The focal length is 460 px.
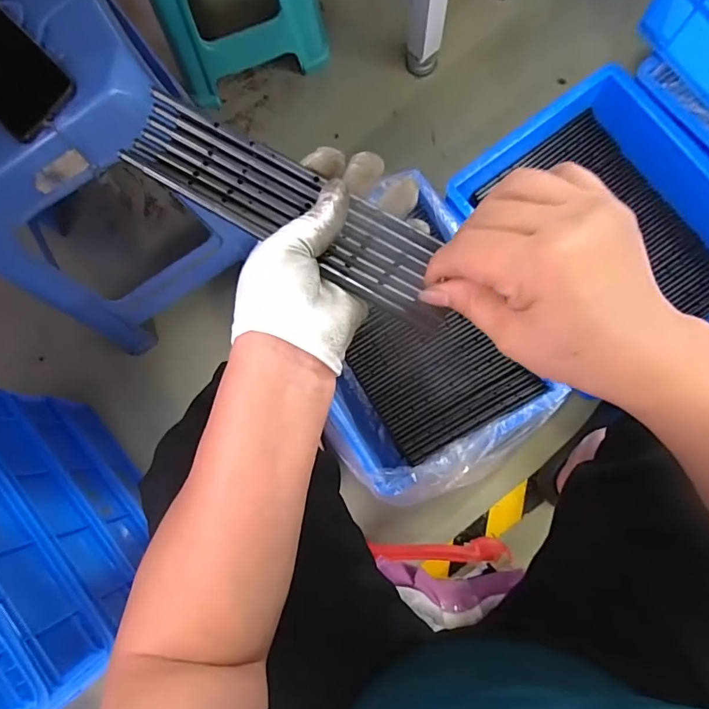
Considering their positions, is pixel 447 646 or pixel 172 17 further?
pixel 172 17

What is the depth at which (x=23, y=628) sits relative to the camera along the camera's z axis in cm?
39.4

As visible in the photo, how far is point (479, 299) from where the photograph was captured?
0.837 feet

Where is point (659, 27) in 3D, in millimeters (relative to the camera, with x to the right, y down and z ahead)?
(431, -463, 752)

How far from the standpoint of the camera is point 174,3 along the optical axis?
2.373 feet

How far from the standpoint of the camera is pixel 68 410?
752 mm

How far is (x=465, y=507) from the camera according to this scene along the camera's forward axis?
2.524ft

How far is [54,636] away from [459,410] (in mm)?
575

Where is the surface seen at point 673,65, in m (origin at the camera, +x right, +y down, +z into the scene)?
(0.458, -0.416, 0.761)

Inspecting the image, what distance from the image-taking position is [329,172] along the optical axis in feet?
0.981

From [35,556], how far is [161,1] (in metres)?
0.799

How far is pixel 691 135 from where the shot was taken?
75.8cm

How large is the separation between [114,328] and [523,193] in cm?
66.3

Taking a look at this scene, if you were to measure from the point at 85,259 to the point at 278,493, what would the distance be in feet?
2.780

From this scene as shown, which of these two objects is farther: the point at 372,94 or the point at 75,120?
the point at 372,94

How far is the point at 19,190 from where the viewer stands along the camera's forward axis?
449 millimetres

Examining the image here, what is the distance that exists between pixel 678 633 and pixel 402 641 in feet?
0.656

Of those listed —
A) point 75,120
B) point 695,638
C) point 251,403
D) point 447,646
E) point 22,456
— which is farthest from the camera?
point 22,456

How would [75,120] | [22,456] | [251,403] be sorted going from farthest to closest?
[22,456], [75,120], [251,403]

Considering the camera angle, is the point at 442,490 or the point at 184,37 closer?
the point at 442,490

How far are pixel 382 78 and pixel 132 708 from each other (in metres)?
0.980

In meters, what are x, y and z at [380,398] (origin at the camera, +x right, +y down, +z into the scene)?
(0.038, 0.073, 0.739)

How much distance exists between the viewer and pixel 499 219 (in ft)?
0.781
